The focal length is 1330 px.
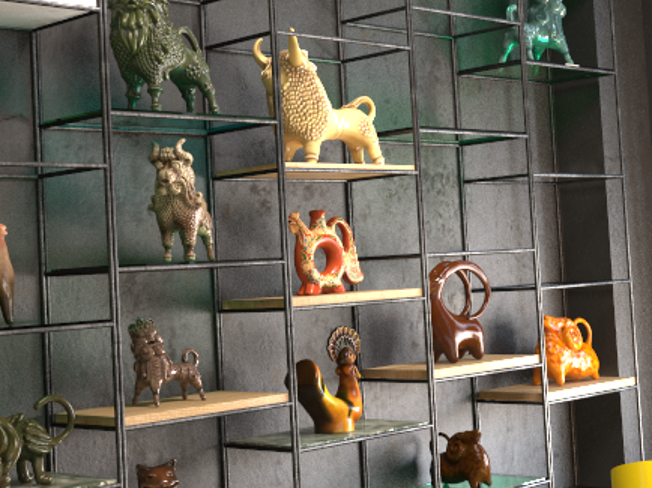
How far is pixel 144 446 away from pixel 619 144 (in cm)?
190

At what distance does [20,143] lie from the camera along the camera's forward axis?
301cm

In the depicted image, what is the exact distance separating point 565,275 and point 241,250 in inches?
56.4

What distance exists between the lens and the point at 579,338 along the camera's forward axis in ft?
13.5

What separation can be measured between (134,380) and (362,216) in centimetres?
90

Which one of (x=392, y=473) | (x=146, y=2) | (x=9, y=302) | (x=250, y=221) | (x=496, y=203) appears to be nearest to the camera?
(x=9, y=302)

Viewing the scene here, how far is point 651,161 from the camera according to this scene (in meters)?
4.53

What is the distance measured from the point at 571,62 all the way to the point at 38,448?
221cm

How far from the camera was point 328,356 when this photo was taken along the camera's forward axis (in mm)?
3649

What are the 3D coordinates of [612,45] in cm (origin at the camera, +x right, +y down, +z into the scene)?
(93, -64, 425)

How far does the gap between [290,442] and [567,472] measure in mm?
1435

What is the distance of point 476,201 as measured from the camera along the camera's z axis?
4139mm

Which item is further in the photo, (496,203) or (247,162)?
(496,203)

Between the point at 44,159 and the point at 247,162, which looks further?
the point at 247,162

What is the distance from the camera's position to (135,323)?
3.06m

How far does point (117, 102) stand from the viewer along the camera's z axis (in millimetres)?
3204

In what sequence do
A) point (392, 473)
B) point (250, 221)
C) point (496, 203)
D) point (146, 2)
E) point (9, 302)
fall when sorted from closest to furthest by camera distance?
point (9, 302) → point (146, 2) → point (250, 221) → point (392, 473) → point (496, 203)

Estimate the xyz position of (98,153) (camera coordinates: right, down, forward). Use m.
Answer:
(-0.54, -0.21, 3.16)

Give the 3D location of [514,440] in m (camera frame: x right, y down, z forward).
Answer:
(0.60, 0.62, 4.20)

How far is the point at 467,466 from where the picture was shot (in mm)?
3740

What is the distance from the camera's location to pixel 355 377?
3.47 meters

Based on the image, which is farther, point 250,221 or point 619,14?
point 619,14

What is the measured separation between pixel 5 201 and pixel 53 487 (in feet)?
2.11
